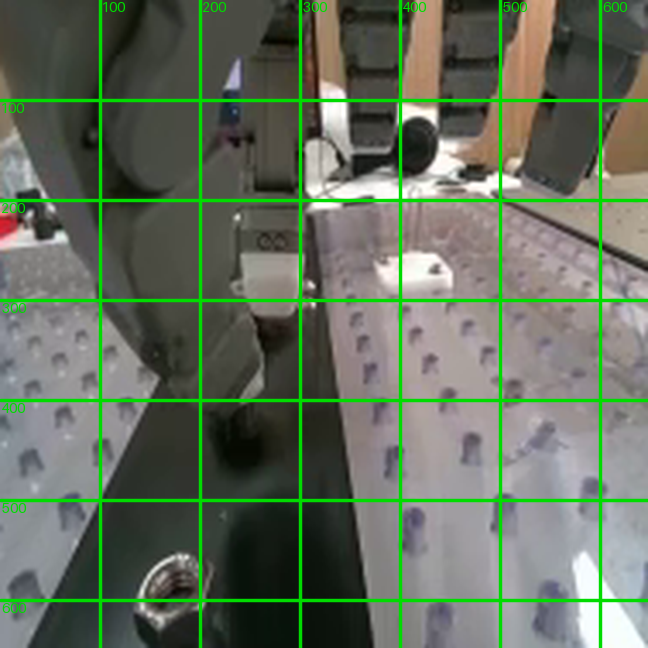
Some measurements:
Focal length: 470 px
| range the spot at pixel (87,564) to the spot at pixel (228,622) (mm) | 39 |
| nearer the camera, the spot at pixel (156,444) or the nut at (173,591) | nut at (173,591) |
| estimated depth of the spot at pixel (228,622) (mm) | 96 |
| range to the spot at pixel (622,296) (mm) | 223 |
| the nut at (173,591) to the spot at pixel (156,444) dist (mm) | 65 |
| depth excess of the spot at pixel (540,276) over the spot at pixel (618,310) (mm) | 48 |
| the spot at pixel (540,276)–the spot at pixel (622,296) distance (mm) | 45 |
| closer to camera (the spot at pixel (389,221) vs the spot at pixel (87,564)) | spot at pixel (87,564) |
